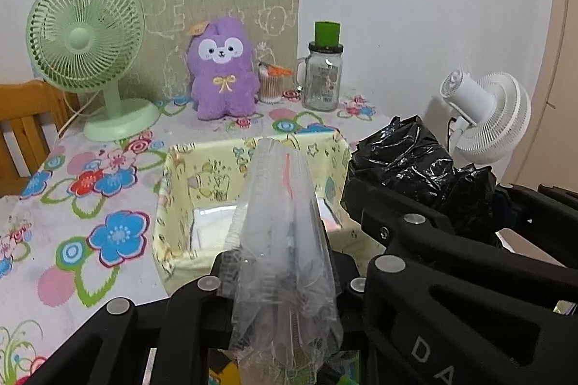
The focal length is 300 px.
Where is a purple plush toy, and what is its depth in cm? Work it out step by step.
Location: (225, 85)
Opposite edges: (190, 72), (252, 64)
Apparent size = sqrt((252 - 190)**2 + (72 - 64)**2) = 63 px
Physical size ~ 12.7 cm
Depth = focal length * physical size / apparent size = 300 * 12.7 / 63 = 60.5 cm
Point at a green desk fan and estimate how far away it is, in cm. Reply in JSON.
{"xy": [85, 22], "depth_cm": 35.2}
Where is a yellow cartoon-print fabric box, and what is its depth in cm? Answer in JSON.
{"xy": [204, 175], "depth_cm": 32.4}
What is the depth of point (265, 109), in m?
0.623
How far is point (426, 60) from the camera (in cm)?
78.0
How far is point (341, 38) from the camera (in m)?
0.698
